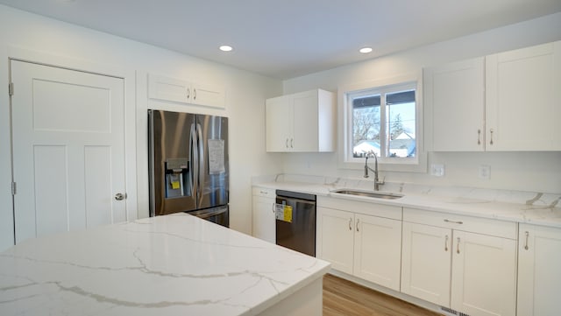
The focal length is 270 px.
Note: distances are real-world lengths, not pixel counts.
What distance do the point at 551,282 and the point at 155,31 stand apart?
3597mm

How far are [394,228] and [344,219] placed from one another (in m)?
0.52

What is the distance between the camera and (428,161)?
283cm

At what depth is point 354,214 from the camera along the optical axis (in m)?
2.74

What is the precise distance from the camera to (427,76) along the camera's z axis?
254 cm

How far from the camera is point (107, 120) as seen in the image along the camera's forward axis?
254 cm

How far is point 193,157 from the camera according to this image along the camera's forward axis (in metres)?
3.02

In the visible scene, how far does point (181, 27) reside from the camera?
95.4 inches

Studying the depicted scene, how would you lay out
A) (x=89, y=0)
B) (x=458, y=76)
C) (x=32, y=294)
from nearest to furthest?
(x=32, y=294) < (x=89, y=0) < (x=458, y=76)

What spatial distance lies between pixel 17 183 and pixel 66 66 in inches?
40.0

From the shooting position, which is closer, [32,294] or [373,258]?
[32,294]

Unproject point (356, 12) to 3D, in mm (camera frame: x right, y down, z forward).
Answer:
(596, -1144, 2158)

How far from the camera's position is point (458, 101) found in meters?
2.35

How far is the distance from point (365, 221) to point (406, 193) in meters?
0.64

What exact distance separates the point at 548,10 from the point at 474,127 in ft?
3.34

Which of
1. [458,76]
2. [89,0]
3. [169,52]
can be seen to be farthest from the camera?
[169,52]

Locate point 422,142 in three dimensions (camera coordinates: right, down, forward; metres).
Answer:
(1.44, -0.16, 2.80)

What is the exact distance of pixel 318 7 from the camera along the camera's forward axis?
2.09m

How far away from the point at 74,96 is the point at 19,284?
6.28ft

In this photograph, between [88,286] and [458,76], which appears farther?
[458,76]

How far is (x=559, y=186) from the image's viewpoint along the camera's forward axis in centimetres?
218

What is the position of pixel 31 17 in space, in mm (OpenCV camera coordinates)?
(-1965, -1112, 2162)

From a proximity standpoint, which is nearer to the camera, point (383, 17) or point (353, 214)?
point (383, 17)
